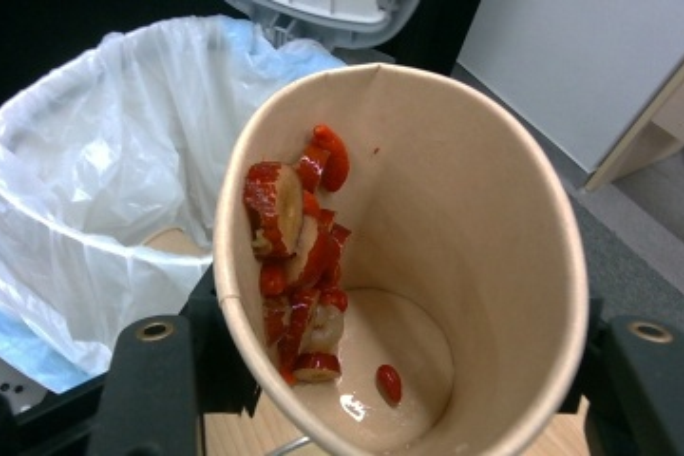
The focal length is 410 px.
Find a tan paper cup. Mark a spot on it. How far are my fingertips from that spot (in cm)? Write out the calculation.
Where the fingertips would meet: at (373, 251), depth ≈ 11.2 cm
Tan paper cup: at (464, 265), depth ≈ 12.7 cm
Forward = object depth − fingertip depth = 12.7 − 11.2 = 1.5 cm
Right of the fingertips ≈ 2.9 cm
Down from the fingertips ≈ 0.5 cm
Total distance = √(forward² + right² + down²) = √(1.5² + 2.9² + 0.5²) = 3.3 cm
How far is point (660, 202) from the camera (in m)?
1.50
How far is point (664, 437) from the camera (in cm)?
4.9
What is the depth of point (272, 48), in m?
0.29
